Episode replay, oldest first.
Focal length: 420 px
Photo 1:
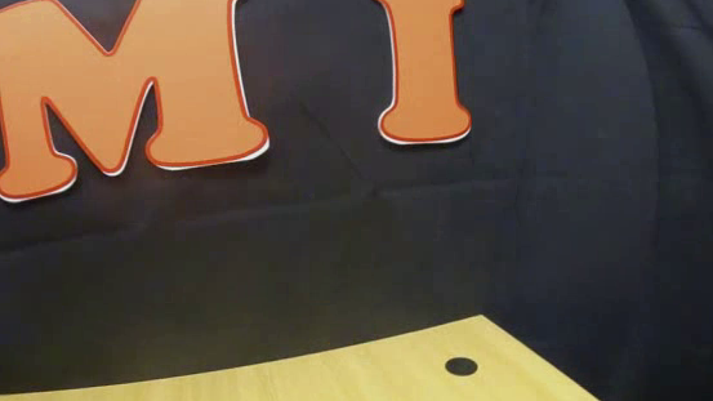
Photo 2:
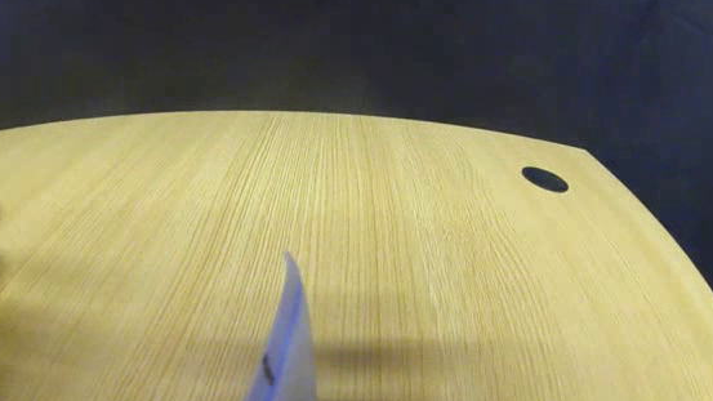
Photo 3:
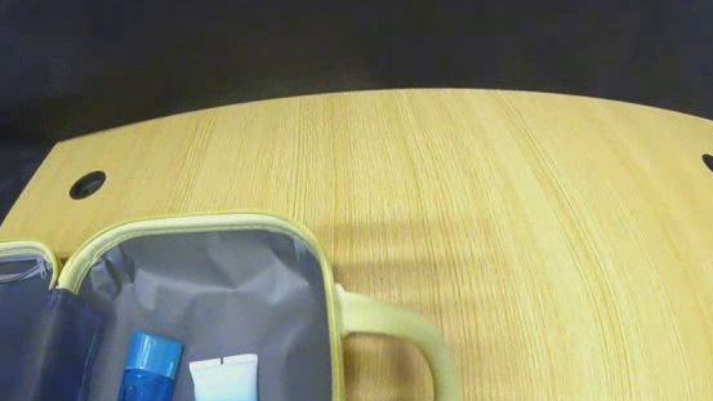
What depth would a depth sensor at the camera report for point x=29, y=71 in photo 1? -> about 35.9cm
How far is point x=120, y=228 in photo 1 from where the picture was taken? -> about 46.2cm
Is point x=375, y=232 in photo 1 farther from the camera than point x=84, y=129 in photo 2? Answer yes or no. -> yes
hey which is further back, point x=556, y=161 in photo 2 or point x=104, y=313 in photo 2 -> point x=556, y=161 in photo 2
